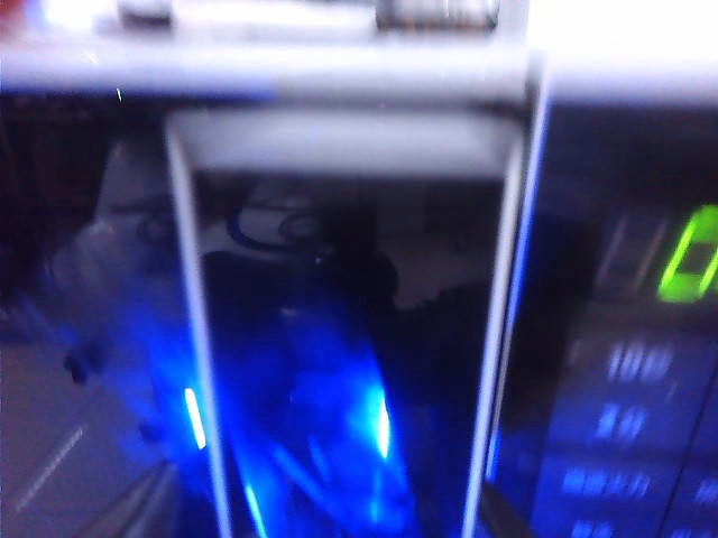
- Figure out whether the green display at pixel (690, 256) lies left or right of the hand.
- Right.
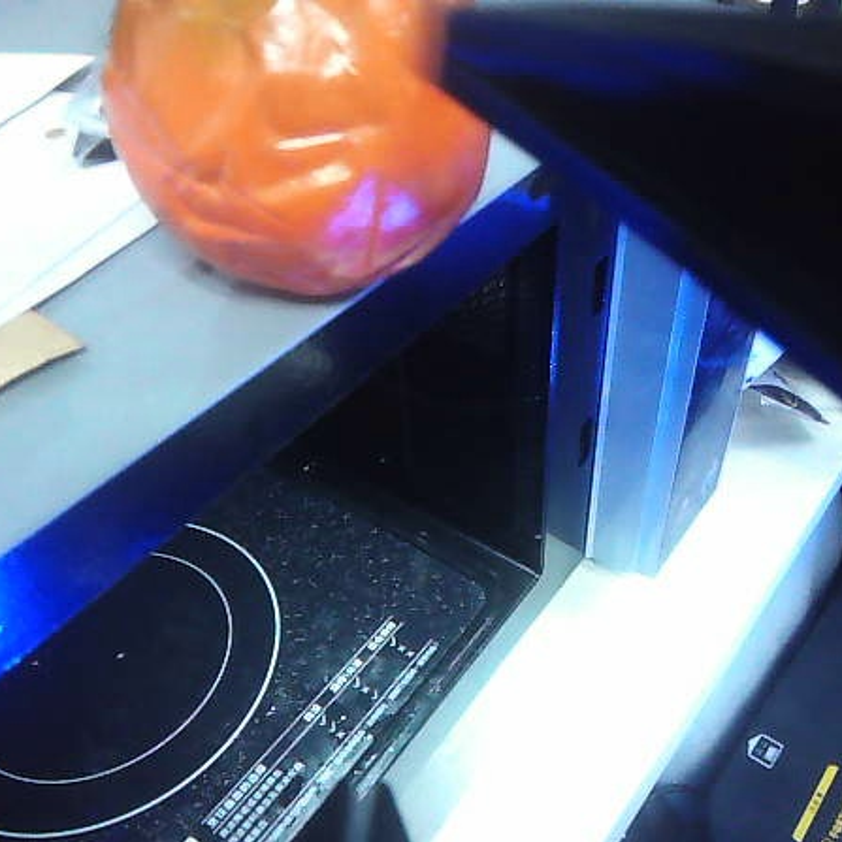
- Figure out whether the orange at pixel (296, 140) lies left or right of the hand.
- Left.
